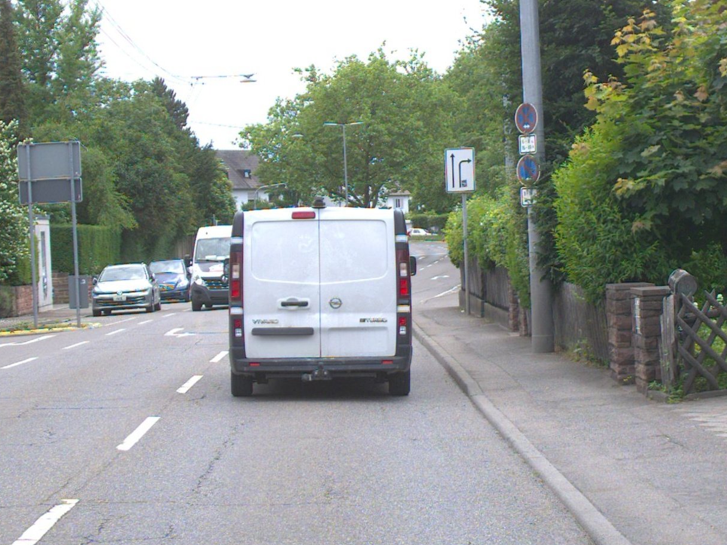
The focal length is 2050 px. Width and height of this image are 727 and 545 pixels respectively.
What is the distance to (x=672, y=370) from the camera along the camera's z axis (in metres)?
18.5

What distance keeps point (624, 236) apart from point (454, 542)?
36.3 ft

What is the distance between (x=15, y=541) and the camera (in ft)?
35.0

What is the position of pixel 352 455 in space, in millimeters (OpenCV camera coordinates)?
(-84, 1347, 15179)

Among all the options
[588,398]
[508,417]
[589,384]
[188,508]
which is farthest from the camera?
[589,384]

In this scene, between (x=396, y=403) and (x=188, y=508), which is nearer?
(x=188, y=508)

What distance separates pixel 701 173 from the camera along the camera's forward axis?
68.1ft

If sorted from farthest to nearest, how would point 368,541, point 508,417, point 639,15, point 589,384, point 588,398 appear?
point 639,15 > point 589,384 > point 588,398 > point 508,417 > point 368,541

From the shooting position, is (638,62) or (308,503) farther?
(638,62)

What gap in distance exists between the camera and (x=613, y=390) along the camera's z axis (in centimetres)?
2019

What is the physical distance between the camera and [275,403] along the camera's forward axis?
788 inches

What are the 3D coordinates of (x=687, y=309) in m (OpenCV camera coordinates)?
(2.87, 0.33, 18.16)

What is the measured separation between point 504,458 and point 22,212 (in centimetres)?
3995

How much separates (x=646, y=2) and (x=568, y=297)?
3826 mm

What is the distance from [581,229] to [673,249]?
1327mm

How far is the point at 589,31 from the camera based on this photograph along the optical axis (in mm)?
26700

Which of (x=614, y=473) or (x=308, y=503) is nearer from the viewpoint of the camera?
(x=308, y=503)

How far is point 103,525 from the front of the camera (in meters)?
11.4

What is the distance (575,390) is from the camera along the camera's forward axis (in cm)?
2045

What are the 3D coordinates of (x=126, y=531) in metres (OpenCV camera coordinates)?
(-1.29, 1.40, 11.14)

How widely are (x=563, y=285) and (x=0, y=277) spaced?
26885mm

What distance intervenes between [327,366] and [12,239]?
3519cm

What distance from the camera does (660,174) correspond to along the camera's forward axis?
69.4 feet
